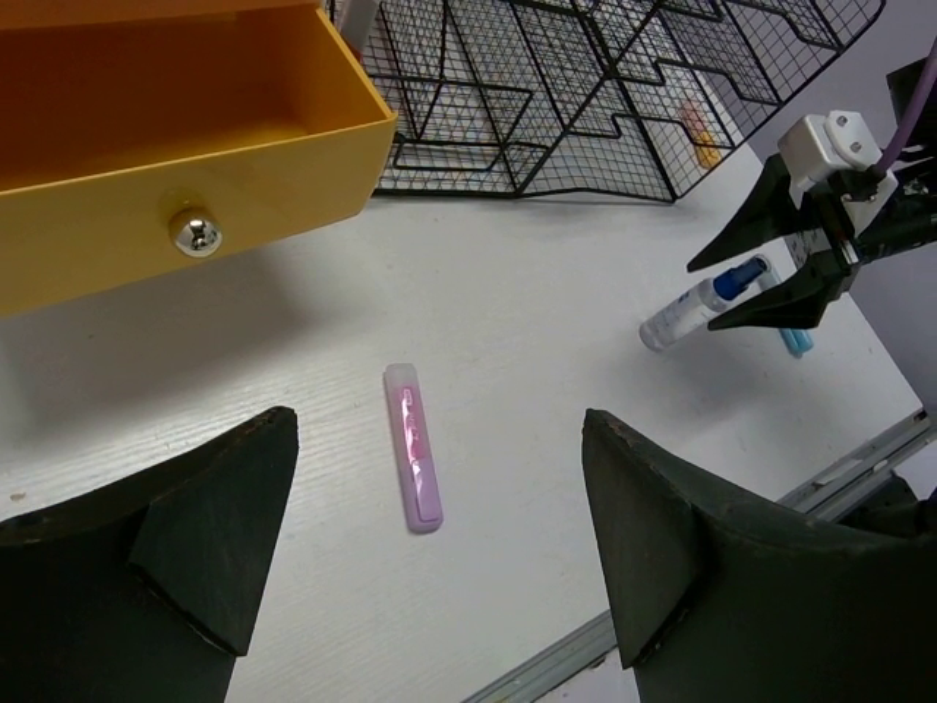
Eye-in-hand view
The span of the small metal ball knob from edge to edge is 0.019 m.
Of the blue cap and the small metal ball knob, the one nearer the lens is the small metal ball knob.
